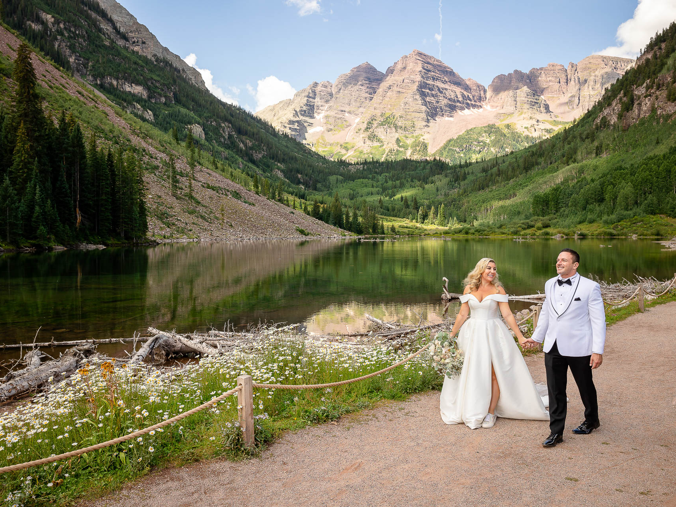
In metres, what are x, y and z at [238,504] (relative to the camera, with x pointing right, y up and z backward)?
(-1.26, -3.19, -5.02)

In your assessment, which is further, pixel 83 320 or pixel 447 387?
pixel 83 320

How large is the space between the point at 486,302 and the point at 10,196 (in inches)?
2527

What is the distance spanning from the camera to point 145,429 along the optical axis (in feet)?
18.1

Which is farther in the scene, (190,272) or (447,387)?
(190,272)

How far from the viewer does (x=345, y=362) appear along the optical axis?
10.5 metres

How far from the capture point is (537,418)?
7418 millimetres

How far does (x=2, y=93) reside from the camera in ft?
240

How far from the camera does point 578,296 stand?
20.6 feet

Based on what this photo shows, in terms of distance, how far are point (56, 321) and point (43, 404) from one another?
13.8 metres

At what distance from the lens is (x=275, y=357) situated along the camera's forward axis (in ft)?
33.5

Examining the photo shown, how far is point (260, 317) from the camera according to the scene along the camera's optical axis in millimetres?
22768

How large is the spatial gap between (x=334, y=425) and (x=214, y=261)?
150 feet

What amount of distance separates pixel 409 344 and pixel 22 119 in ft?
242

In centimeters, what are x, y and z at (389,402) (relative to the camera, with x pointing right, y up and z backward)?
(114, -333, -891)

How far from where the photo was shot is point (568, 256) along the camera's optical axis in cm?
642

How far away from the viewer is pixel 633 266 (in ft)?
147

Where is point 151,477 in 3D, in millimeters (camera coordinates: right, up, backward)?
(-2708, -3256, -5701)

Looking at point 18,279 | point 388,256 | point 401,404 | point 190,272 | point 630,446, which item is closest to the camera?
point 630,446

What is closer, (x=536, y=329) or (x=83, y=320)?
(x=536, y=329)

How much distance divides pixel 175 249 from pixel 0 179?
25.0 m

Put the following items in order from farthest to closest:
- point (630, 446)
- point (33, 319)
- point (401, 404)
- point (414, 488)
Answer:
point (33, 319) → point (401, 404) → point (630, 446) → point (414, 488)

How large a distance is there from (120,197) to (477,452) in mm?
81958
